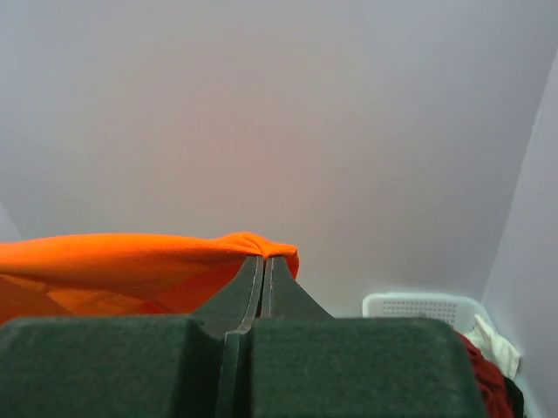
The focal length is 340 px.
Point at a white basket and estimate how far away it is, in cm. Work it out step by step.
Location: (458, 311)
Endpoints: (364, 299), (490, 319)
Apparent size = √((490 - 364)² + (319 - 299)²) = 128 px
Real size ≈ 27.2 cm
Depth = focal length × real size / apparent size = 340 × 27.2 / 128 = 72.2 cm
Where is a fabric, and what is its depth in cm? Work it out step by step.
Location: (494, 347)
Endpoints: (473, 328), (517, 368)
Apparent size = √((517 - 473)² + (368 - 328)²) = 59 px
Real size ≈ 11.9 cm
Depth = focal length × real size / apparent size = 340 × 11.9 / 59 = 68.6 cm
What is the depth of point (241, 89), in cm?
62.9
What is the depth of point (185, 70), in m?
0.630
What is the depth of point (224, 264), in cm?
15.4
